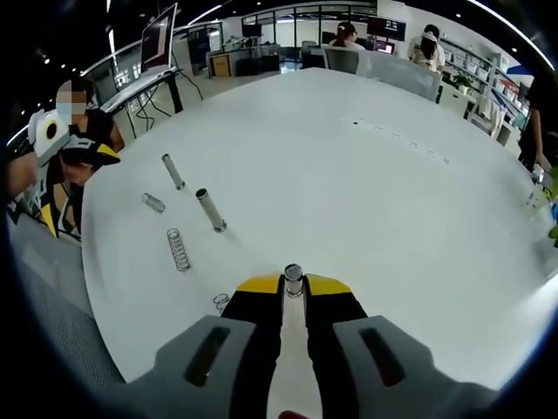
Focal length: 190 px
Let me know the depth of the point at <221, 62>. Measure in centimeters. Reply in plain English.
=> From the viewpoint of this photo, the point at <221, 62> is 347.2 cm away.
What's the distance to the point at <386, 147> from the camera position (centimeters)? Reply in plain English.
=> Looking through the camera, the point at <386, 147> is about 31.3 cm away.
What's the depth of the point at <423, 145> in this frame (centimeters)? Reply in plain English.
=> Relative to the camera, the point at <423, 145> sits at a depth of 32.7 cm.
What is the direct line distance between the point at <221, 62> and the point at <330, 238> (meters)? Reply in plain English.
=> Taking depth into account, the point at <221, 62> and the point at <330, 238> are 5.098 m apart.
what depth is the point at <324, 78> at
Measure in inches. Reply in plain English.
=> The camera sees the point at <324, 78> at a depth of 27.7 in.
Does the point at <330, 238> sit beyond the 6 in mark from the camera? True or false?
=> true
